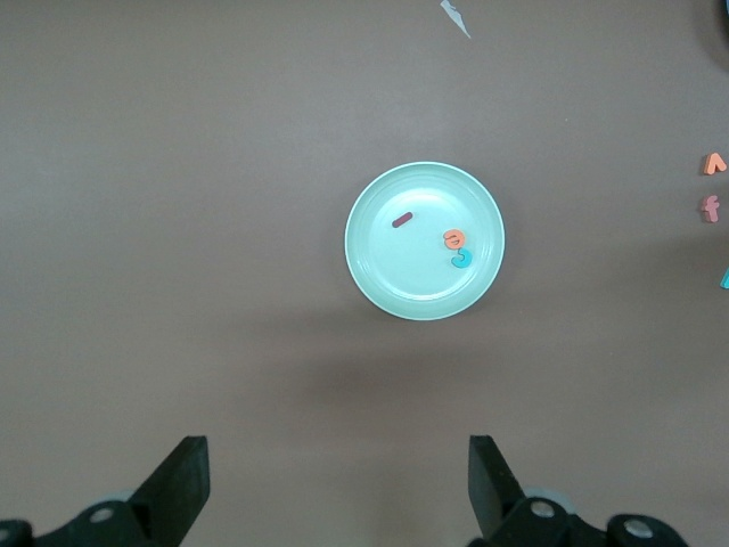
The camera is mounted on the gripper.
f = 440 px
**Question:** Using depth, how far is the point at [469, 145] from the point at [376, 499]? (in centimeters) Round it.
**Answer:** About 50 centimeters.

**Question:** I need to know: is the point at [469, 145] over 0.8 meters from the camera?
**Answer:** No.

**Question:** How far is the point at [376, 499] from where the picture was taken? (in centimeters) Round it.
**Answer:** About 63 centimeters.

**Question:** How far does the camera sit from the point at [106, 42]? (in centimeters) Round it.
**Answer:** About 55 centimeters.

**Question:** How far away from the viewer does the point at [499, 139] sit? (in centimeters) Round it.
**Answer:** About 55 centimeters.

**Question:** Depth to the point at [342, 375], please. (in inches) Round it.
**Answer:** About 24 inches.

